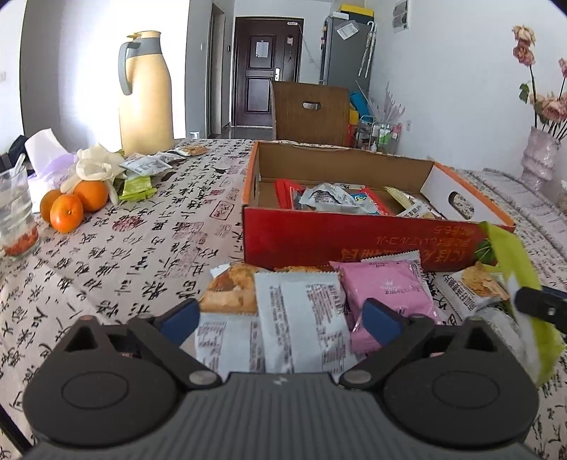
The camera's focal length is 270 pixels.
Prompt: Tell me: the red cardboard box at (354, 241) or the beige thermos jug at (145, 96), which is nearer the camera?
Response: The red cardboard box.

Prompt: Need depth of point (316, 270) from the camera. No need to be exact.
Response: 222 millimeters.

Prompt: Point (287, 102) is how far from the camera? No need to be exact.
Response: 1091 millimeters.

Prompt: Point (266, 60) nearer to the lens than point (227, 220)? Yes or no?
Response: No.

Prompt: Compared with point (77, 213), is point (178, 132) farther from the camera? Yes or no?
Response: Yes.

